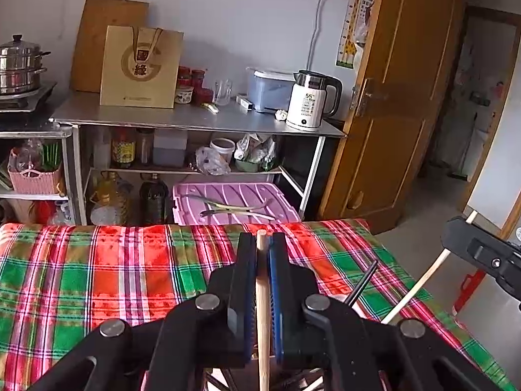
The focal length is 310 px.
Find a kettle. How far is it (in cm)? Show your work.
Position in the image: (310, 90)
Edge pixels: (309, 130), (319, 73)
Apparent span = √((319 − 309)² + (130 − 73)²) = 58 px
Real span ≈ 24.1 cm
Depth = focal length × real span ÷ apparent span = 310 × 24.1 ÷ 58 = 128.8 cm
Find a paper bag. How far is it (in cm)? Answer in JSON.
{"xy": [141, 59], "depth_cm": 107.8}
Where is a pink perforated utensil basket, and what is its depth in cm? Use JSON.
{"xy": [33, 181], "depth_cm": 89.6}
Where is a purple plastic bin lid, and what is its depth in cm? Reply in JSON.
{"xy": [244, 194], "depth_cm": 147.7}
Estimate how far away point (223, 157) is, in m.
1.514
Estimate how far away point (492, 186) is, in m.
2.275
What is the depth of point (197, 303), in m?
0.079
